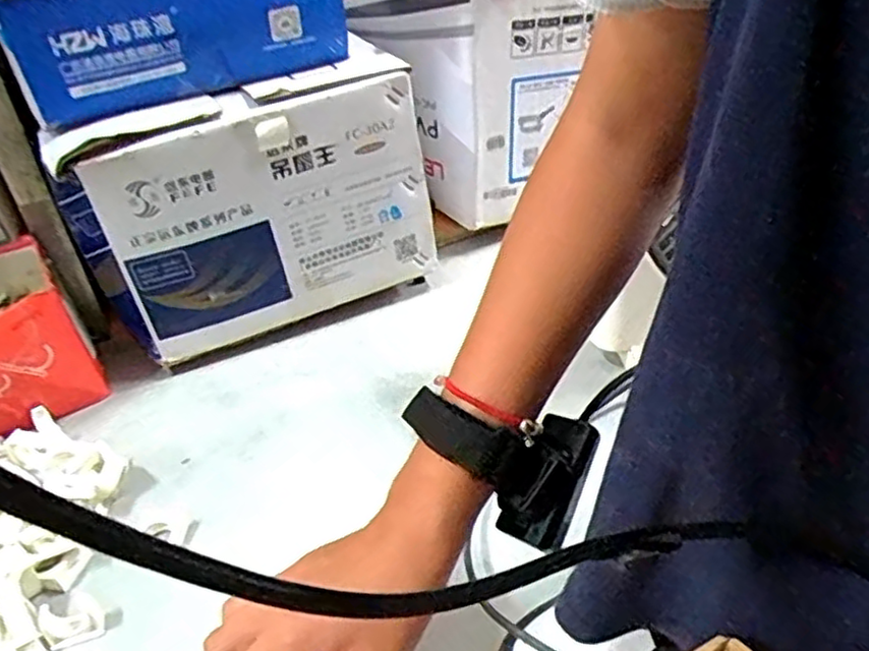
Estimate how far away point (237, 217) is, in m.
0.637
